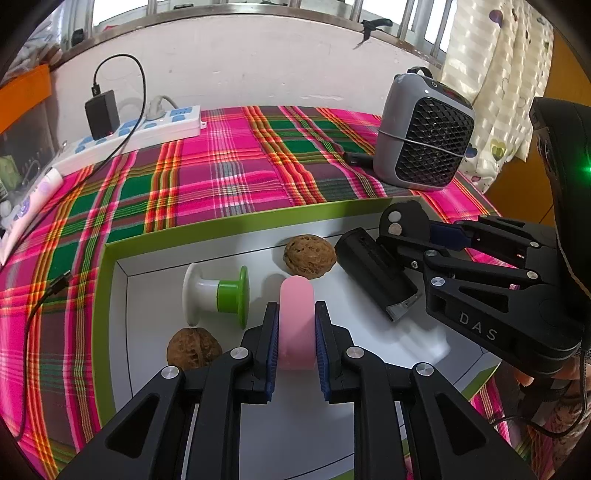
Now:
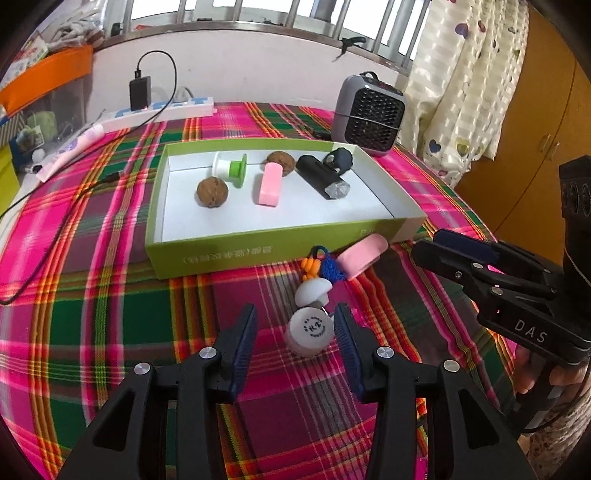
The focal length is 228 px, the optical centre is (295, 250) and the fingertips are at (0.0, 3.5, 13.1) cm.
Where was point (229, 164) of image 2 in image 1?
[216, 288]
